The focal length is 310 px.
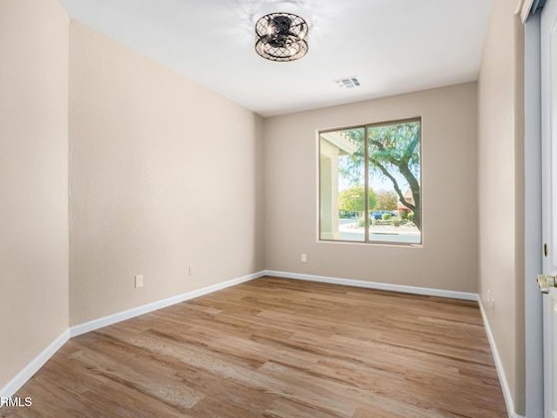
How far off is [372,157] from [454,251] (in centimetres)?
165

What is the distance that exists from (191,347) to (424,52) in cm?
349

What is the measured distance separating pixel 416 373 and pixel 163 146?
3.17 m

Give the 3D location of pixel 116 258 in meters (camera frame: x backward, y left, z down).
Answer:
(-3.02, 1.56, 0.47)

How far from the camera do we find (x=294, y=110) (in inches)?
195

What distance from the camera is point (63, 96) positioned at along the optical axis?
8.42 ft

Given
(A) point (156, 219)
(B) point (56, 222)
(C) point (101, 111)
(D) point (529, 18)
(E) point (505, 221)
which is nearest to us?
(D) point (529, 18)

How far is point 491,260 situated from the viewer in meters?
2.44

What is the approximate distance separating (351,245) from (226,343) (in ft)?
8.40

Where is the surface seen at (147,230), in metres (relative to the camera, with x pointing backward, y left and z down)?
(-3.31, 1.38, 0.23)

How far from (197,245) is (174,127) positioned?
1.45m

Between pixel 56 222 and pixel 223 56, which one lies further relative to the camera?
pixel 223 56

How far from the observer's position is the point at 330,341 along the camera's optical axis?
8.58ft

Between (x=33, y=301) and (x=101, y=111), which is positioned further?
(x=101, y=111)

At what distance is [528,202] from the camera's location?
1485 mm

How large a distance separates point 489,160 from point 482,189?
0.68 meters

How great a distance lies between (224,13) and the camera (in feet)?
8.24

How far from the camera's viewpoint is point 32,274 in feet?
6.99

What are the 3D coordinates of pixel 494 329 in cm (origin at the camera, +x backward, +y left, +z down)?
(-231, -160, 90)

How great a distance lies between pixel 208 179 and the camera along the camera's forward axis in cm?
415

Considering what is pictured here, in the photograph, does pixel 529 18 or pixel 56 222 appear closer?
pixel 529 18

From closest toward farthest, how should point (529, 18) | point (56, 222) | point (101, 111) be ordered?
point (529, 18) → point (56, 222) → point (101, 111)

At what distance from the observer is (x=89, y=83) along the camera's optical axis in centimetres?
279
